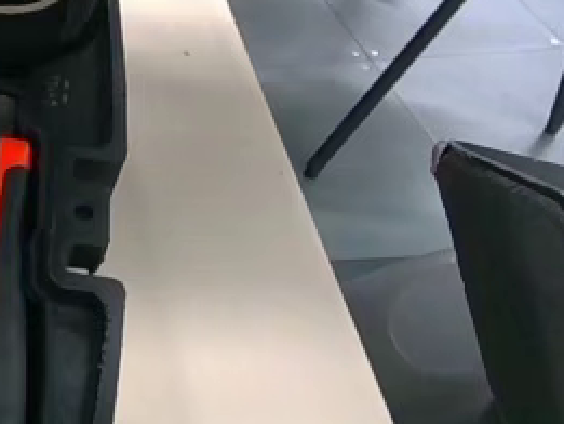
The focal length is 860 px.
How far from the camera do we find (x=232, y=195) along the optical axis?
0.881 ft

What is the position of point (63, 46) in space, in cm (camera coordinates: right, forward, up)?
(-6.3, 24.1, 4.8)

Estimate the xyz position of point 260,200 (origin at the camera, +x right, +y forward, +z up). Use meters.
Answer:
(-0.007, 0.271, 0.004)

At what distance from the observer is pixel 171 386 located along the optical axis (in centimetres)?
21.8

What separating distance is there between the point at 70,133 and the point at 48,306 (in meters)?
0.06

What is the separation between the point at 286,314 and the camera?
24.4 centimetres

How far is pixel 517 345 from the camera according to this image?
89 mm

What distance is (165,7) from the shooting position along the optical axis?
12.75 inches

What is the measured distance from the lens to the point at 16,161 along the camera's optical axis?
217mm

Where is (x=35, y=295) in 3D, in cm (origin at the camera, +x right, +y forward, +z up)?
(-5.7, 19.4, -1.9)

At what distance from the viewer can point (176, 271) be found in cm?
24.2

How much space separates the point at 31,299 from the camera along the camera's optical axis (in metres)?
0.19

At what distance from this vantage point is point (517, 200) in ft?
0.29
